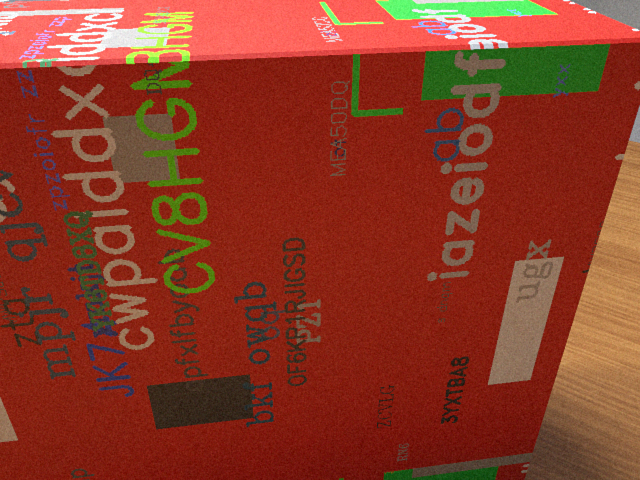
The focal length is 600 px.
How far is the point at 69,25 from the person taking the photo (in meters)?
0.134

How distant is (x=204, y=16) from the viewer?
5.59 inches

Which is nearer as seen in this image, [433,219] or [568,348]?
[433,219]

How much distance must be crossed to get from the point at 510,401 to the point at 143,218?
4.92 inches

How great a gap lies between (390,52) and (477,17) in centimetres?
3.6

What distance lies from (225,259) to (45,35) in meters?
0.062

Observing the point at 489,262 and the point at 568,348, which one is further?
the point at 568,348

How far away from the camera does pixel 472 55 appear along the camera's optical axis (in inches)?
4.84

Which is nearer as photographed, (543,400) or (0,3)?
(0,3)

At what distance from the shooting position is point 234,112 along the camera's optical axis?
122 millimetres

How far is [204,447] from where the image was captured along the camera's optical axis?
0.176 meters

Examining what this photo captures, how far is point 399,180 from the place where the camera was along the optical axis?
137 mm

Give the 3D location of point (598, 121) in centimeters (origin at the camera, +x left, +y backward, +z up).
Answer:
(-6.3, -13.6, 2.7)

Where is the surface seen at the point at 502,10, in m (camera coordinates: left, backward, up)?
(-0.045, -0.148, 0.057)

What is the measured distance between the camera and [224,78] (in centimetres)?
11.8

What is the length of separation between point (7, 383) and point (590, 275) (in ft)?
0.904

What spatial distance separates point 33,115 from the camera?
116mm

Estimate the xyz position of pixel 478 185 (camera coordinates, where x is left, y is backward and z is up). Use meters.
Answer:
(-0.037, -0.141, 0.013)

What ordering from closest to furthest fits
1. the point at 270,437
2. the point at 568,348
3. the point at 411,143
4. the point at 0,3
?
the point at 411,143 → the point at 0,3 → the point at 270,437 → the point at 568,348

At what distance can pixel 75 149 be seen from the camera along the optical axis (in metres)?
0.121

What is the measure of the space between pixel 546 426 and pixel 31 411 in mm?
182

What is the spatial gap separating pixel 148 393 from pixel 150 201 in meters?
0.059

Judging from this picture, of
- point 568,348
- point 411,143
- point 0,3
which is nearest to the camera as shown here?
point 411,143
